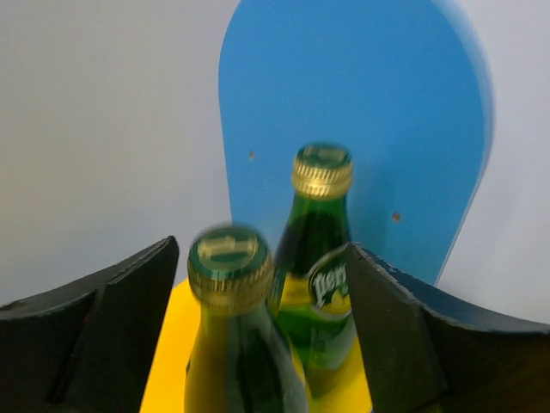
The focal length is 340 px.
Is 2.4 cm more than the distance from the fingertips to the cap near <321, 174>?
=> no
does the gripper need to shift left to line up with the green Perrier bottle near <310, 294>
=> no
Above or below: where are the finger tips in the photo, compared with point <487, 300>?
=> In the photo, the finger tips are above point <487, 300>.
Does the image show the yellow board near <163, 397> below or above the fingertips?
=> The yellow board near <163, 397> appears below the fingertips in the image.
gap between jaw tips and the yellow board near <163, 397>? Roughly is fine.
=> About 17 cm from the yellow board.
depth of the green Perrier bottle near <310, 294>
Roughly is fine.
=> I'd say 18 cm.
